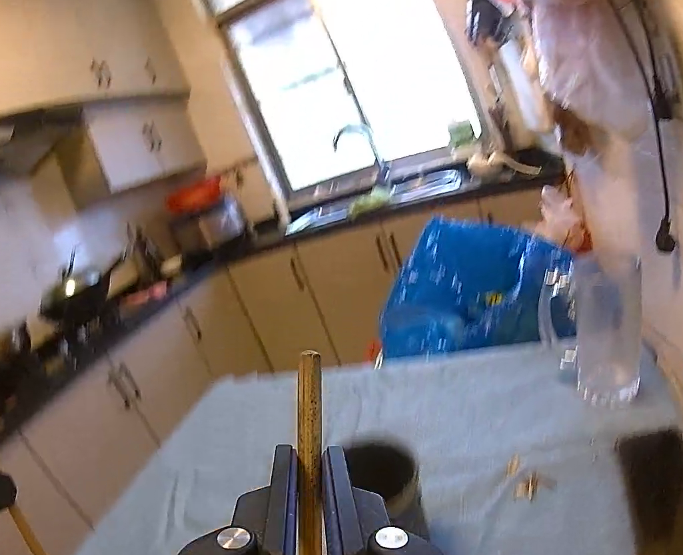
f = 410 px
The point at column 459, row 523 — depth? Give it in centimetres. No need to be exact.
About 31 cm.

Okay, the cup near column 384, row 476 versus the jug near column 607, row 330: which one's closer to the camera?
The closer one is the cup.

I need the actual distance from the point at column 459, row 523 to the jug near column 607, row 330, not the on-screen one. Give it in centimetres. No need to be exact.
Roughly 24 cm.

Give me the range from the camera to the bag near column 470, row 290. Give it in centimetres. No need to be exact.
Approximately 82 cm.

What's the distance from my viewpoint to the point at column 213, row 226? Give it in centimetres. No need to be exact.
173 cm or so.

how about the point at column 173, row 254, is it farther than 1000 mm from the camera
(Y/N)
Y.

